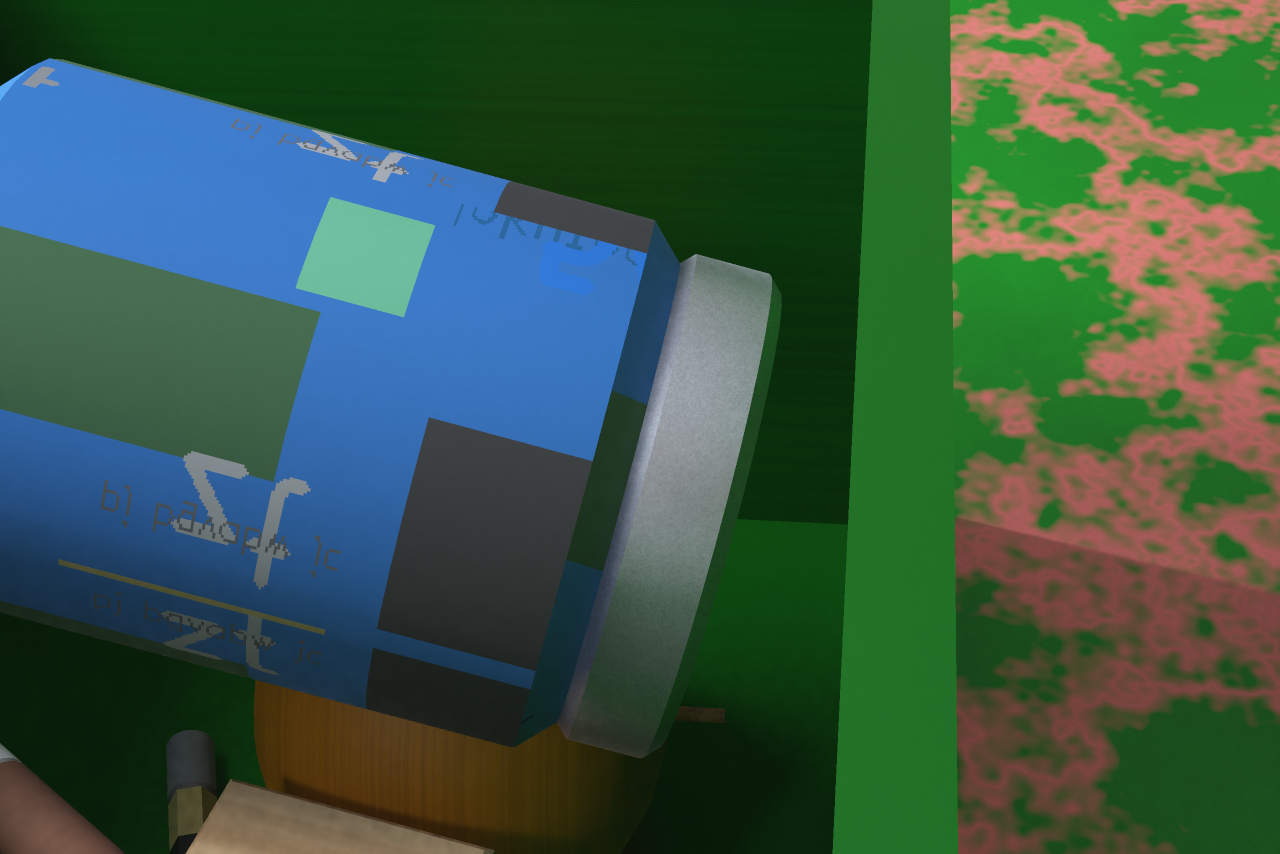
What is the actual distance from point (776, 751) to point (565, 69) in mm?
137

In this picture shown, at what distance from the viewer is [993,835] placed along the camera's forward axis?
1.291 ft

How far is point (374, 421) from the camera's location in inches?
10.42

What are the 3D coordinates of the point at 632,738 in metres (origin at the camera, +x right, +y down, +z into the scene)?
(-0.001, 0.043, 0.287)

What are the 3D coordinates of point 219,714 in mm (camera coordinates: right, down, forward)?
(-84, 57, 419)

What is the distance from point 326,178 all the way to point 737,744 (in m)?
0.171

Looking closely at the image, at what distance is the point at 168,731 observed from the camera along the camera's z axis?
416mm

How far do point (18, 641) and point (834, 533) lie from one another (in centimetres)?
17.3

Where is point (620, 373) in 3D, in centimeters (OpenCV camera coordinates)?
(-0.2, -0.7, 26.9)

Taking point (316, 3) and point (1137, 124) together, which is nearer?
point (316, 3)

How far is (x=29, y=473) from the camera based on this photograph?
0.267 metres

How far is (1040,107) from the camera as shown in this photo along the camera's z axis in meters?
0.586

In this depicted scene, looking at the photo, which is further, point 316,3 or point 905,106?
point 316,3

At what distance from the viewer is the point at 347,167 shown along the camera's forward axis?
28.3cm

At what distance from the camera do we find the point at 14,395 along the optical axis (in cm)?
26.4

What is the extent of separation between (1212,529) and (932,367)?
244 mm

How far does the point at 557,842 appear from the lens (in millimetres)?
340

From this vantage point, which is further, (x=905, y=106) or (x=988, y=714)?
(x=988, y=714)

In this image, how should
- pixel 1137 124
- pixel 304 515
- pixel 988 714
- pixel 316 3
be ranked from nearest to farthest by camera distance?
pixel 304 515 < pixel 316 3 < pixel 988 714 < pixel 1137 124

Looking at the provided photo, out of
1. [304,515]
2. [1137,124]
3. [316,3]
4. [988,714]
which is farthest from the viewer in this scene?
[1137,124]

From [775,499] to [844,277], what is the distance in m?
0.061

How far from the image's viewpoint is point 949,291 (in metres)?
0.241

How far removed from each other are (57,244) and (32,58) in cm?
14.8
